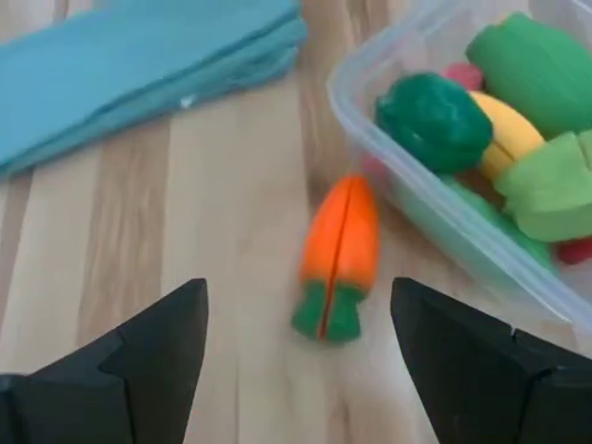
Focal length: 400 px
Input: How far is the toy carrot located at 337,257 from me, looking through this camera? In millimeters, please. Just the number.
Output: 196
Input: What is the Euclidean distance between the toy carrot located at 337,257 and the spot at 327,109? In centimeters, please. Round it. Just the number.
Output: 12
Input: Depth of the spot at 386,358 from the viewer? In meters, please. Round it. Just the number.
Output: 0.21
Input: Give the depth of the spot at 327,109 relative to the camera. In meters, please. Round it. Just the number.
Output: 0.27
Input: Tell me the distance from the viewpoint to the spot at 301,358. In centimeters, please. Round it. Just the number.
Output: 21
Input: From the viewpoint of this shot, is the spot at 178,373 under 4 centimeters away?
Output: No
